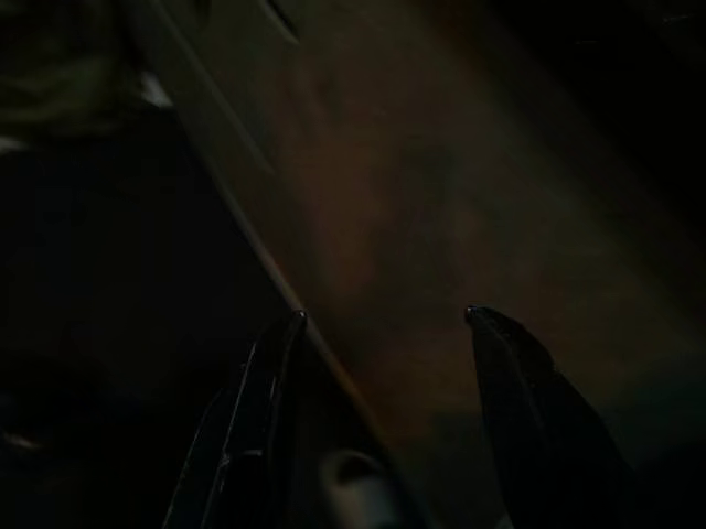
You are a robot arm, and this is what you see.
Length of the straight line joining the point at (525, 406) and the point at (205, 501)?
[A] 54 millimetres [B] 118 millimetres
[A]
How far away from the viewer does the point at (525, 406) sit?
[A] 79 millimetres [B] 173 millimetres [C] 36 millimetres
[A]
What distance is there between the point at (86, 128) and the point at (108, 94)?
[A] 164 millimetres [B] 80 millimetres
[B]
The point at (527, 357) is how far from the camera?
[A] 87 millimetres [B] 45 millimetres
[A]
